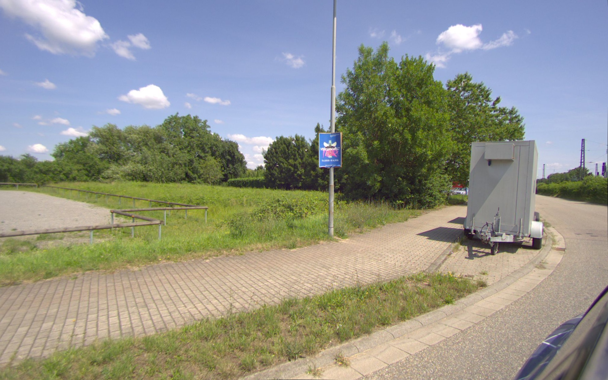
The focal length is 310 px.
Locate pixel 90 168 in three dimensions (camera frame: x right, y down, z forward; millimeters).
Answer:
(-40377, -3276, 60598)

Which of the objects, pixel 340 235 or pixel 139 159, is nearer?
pixel 340 235

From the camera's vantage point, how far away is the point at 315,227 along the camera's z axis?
28.6 feet

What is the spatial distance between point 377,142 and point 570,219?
35.5 ft

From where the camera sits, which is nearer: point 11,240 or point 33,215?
point 11,240

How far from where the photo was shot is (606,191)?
34786 millimetres

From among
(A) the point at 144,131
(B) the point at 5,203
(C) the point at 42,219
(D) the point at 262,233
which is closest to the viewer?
(D) the point at 262,233

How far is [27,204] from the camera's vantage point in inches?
1028

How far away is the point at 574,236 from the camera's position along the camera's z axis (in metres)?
10.4

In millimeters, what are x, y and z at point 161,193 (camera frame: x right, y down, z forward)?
(-14588, 726, 33135)

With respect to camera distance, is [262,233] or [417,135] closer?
[262,233]

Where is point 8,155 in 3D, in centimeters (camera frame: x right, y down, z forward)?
(-4864, -488, 5244)

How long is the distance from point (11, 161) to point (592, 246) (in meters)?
72.2

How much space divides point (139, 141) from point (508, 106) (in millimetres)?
69035

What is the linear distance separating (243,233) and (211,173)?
205 feet

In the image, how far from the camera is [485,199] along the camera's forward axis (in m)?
8.12

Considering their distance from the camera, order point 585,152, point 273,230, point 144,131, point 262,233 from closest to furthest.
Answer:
point 262,233 → point 273,230 → point 585,152 → point 144,131

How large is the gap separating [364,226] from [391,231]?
0.94m

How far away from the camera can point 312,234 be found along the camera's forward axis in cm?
805

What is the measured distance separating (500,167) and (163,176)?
227 ft

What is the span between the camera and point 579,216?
18.1 meters

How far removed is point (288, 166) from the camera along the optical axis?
5064cm

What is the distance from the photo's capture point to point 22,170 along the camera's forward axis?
173 ft
